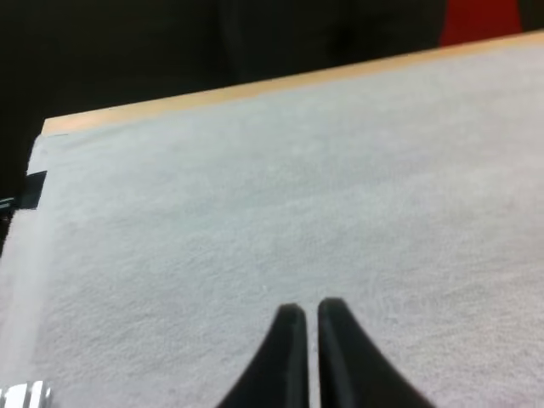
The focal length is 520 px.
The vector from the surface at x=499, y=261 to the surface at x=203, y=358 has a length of 25cm.
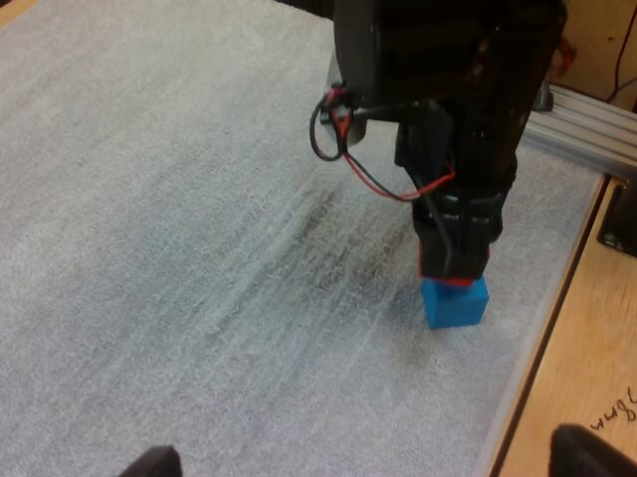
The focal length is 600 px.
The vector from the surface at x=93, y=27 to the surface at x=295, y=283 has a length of 35cm.
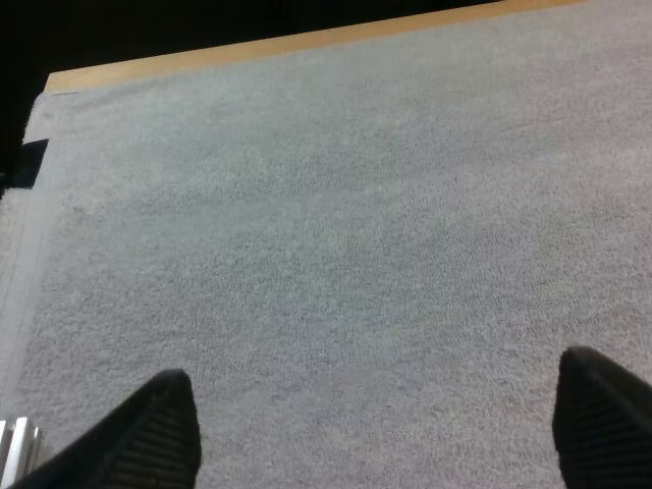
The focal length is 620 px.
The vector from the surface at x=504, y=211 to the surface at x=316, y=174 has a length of 13cm.
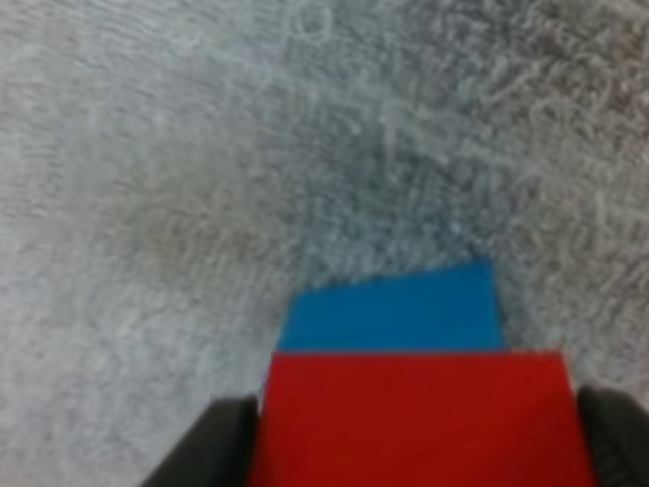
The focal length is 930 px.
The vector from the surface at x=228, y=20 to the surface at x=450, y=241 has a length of 6cm.
